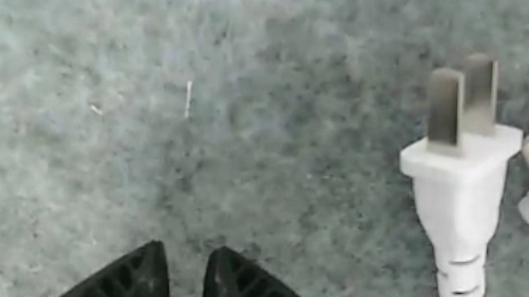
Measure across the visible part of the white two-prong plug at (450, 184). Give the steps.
Actual span ≈ 1.9 cm
Opposite edges: (407, 175), (500, 196)
Span in the image = sqrt((500 - 407)^2 + (196 - 175)^2) = 95 px
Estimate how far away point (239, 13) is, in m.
0.124
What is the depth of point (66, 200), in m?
0.128
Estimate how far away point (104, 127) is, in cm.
12.6
